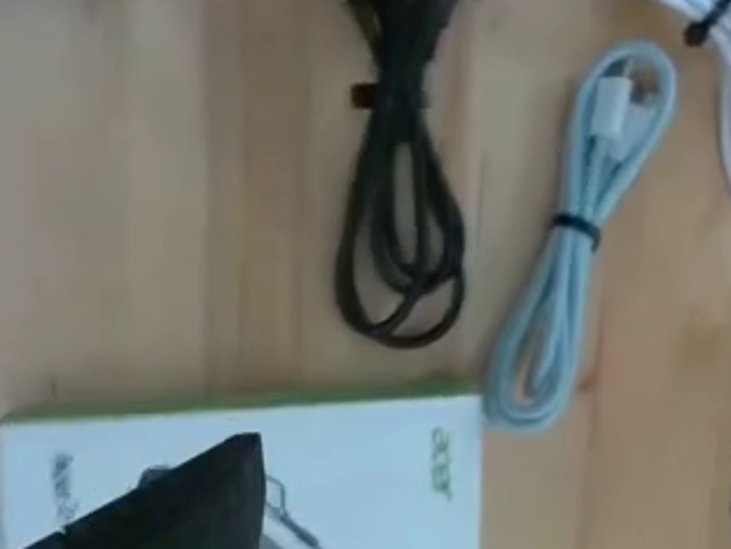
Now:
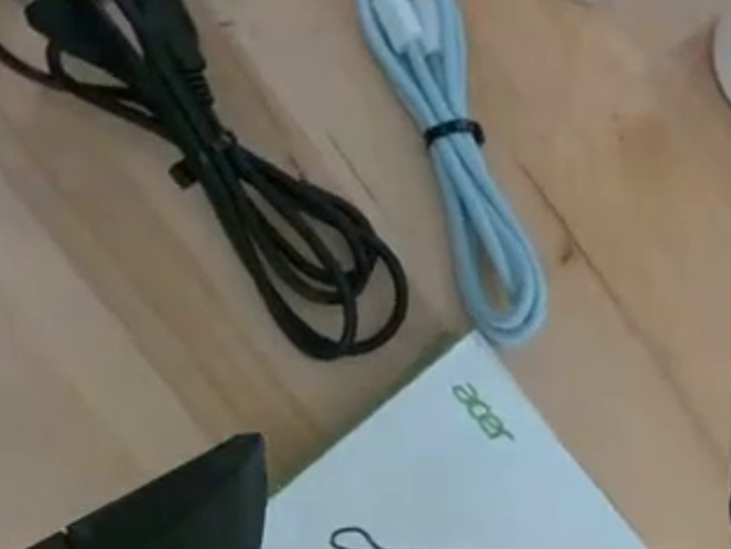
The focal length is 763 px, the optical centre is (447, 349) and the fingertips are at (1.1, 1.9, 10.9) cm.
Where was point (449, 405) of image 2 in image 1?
[422, 439]
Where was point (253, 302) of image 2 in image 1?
[329, 239]
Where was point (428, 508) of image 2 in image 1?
[346, 507]
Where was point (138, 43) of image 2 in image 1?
out of view
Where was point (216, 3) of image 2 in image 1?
out of view
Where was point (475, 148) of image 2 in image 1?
[587, 255]
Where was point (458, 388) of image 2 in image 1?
[438, 431]
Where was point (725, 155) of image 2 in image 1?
out of view
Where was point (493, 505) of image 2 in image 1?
[397, 542]
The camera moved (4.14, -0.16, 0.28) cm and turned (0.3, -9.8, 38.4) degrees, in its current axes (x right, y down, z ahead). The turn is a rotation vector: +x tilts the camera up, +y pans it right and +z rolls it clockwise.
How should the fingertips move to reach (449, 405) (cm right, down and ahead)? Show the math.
Match in image 1: (422, 439)
Lens distortion: small
Without the rotation = (422, 439) rotated by (-0.3, 9.8, -38.4) degrees = (608, 397)
Disparity in x = 608 − 449 = 159 px
Pixels from centre = 608 − 447 = 161 px
Depth = (focal length × move right − pixels from centre × move ahead) / disparity = (763 × 4.14 − 161 × 0.28) / 159 = (3158.82 − 45.08) / 159 = 3113.74 / 159 = 19.6 cm
Right of the camera = (x − centre x) × depth / focal length = (449 − 447) × 19.6 / 763 = 0.1 cm
Down from the camera = (y − centre y) × depth / focal length = (405 − 349) × 19.6 / 763 = 1.4 cm
Offset = (right, down, depth) − fingertips = (0.1, 1.4, 19.6) − (1.1, 1.9, 10.9) = (-1.0, -0.5, 8.7) cm
Between the fingers? no
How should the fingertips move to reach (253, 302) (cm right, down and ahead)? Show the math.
Match in image 1: (329, 239)
Lens distortion: small
Without the rotation = (329, 239) rotated by (-0.3, 9.8, -38.4) degrees = (410, 298)
Disparity in x = 410 − 253 = 157 px
Pixels from centre = 410 − 447 = -37 px
Depth = (focal length × move right − pixels from centre × move ahead) / disparity = (763 × 4.14 − (-37) × 0.28) / 157 = (3158.82 − (-10.36)) / 157 = 3169.18 / 157 = 20.2 cm
Right of the camera = (x − centre x) × depth / focal length = (253 − 447) × 20.2 / 763 = -5.1 cm
Down from the camera = (y − centre y) × depth / focal length = (302 − 349) × 20.2 / 763 = -1.2 cm
Offset = (right, down, depth) − fingertips = (-5.1, -1.2, 20.2) − (1.1, 1.9, 10.9) = (-6.2, -3.1, 9.3) cm
Between the fingers? no
